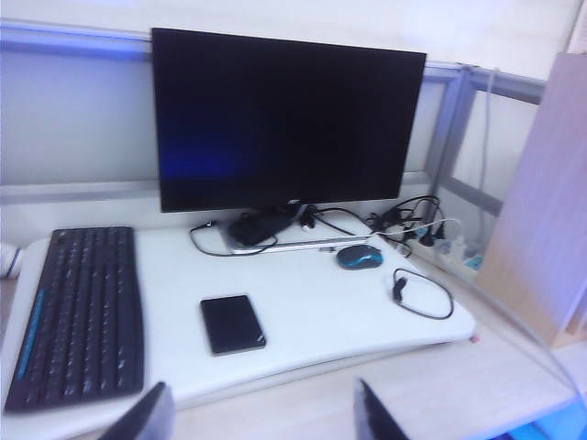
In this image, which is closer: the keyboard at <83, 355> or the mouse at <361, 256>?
The keyboard
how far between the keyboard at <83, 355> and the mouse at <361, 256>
Approx. 51.2 centimeters
